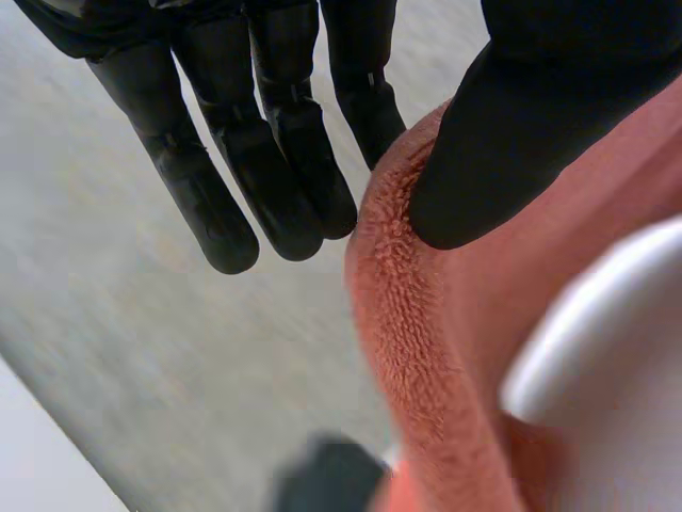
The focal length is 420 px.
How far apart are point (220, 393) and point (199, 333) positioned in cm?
9.0

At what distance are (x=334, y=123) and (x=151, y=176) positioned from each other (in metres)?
0.286

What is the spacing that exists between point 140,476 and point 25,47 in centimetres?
65.1

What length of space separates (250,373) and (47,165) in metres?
0.427

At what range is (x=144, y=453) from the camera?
0.584 metres

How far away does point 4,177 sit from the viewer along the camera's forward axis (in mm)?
603

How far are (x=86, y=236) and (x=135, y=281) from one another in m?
0.097

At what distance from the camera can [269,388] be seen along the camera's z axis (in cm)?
60.4

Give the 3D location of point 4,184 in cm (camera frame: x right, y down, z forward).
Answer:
(-49.0, -11.0, 60.2)

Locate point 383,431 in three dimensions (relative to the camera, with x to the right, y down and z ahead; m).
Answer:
(0.060, 0.251, 0.609)

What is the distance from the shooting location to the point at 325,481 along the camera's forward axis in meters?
0.317

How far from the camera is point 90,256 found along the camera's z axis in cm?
60.2

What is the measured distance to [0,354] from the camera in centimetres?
57.9

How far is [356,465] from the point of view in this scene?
0.326 m

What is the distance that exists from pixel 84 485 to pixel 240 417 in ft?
0.681

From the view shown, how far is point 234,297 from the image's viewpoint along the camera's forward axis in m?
0.612

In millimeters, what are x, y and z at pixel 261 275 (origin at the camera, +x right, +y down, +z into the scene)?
(-119, 24, 618)

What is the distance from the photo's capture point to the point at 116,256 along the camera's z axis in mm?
605
